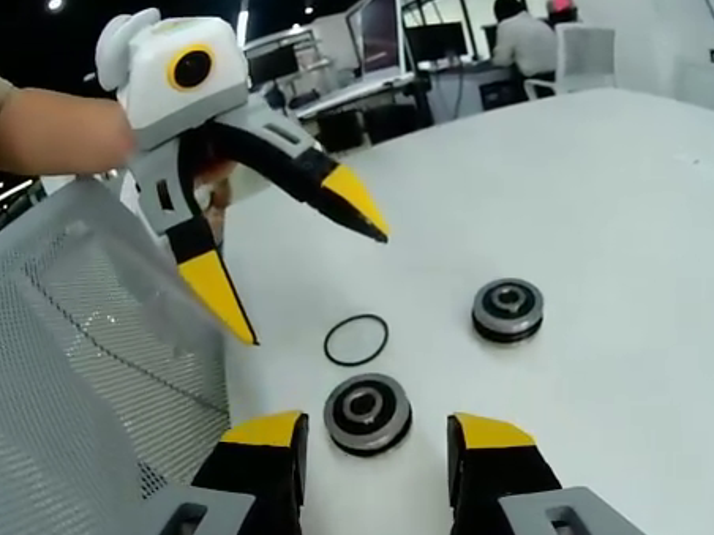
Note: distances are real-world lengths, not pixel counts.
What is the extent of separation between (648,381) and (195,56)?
29.0cm

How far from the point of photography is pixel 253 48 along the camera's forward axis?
12.615ft

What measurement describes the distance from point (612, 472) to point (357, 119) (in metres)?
3.005

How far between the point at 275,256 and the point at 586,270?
0.937ft

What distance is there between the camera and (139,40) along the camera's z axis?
119 mm

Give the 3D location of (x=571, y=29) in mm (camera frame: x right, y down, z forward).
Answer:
(975, -1095, 1007)

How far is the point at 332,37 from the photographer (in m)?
3.930

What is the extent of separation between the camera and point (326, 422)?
14.7 cm

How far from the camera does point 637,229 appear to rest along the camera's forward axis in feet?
0.679

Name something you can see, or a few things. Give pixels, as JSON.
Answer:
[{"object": "loose black rubber ring", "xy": [356, 336]}]

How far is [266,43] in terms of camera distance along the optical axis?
3.822m

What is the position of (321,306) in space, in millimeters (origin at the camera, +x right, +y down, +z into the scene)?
(-27, 30, 251)

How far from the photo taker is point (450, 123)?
0.624 m

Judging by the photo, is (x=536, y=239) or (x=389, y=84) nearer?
(x=536, y=239)

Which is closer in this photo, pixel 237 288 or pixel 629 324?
pixel 629 324

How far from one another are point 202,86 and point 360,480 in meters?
0.217

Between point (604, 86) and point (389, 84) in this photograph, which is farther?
point (604, 86)

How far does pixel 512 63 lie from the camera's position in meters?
1.535
